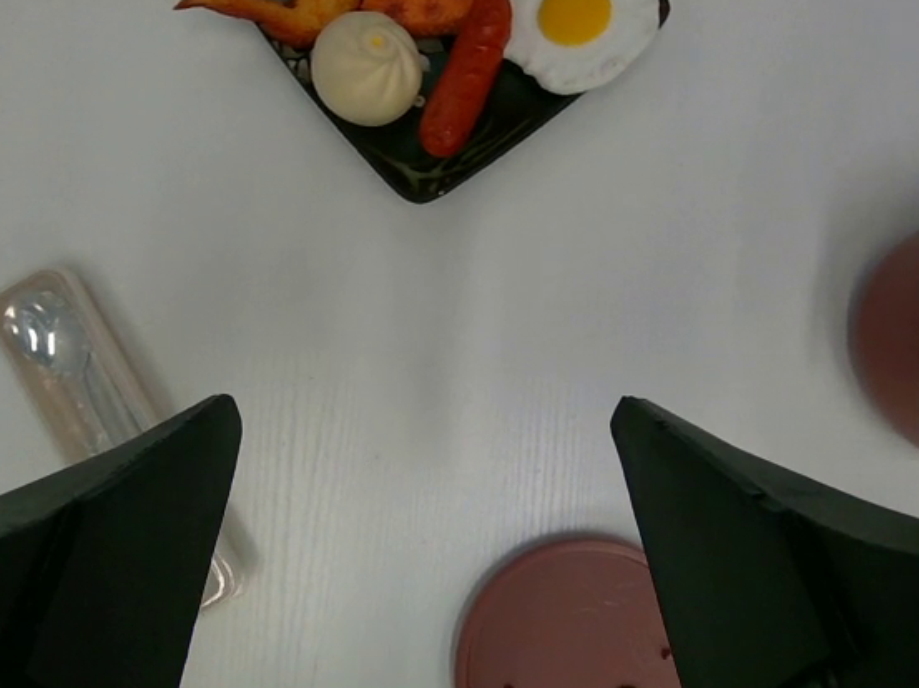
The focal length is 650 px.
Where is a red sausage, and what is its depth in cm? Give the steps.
Position in the image: (457, 102)
Edges: (448, 63), (492, 83)
Apparent span = √((492 − 448)² + (83 − 63)²) = 48 px
True span ≈ 2.6 cm
Distance = focal length × true span / apparent span = 650 × 2.6 / 48 = 35.2 cm
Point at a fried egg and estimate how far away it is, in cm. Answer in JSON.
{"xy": [582, 4], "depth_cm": 35.5}
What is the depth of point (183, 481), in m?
0.116
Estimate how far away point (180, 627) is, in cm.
11.6
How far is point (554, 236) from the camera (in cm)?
37.2
